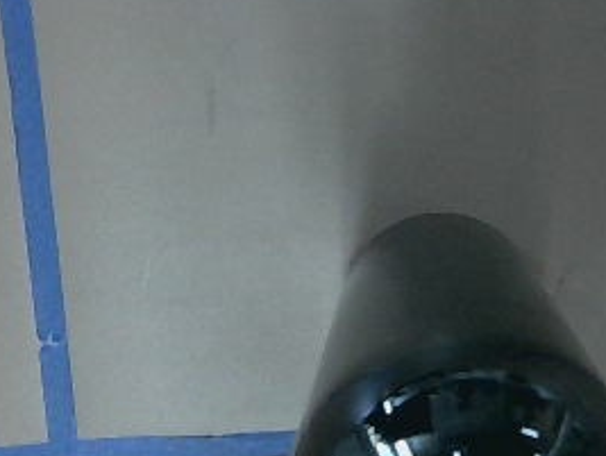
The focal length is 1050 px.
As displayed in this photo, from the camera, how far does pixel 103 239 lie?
0.353 metres

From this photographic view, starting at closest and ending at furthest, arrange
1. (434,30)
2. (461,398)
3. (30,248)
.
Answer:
1. (461,398)
2. (434,30)
3. (30,248)

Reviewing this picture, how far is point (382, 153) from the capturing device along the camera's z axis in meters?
0.341

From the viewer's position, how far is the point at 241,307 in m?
0.353

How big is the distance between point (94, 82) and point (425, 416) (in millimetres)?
202

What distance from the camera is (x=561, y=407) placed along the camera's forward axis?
180mm

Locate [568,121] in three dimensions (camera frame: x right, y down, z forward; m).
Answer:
(0.086, -0.035, 0.334)

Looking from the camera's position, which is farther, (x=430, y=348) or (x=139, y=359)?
(x=139, y=359)

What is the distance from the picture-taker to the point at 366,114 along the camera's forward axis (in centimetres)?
33.9

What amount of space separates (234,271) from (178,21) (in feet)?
0.271

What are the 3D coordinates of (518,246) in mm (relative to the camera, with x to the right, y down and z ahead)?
(71, 6, 342)

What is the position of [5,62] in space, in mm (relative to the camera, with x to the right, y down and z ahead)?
(-94, -53, 345)

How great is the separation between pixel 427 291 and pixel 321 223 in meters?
0.112

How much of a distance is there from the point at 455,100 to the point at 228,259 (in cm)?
9.1

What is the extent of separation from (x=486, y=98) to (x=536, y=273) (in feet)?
0.198

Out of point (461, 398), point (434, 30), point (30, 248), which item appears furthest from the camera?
point (30, 248)

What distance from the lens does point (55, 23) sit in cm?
34.2

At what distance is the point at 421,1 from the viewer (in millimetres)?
331

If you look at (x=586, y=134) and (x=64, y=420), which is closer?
(x=586, y=134)

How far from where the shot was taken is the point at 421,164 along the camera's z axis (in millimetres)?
340

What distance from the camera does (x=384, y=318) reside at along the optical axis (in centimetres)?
22.5

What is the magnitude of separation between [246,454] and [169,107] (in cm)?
12.0

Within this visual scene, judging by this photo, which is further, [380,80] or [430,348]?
[380,80]
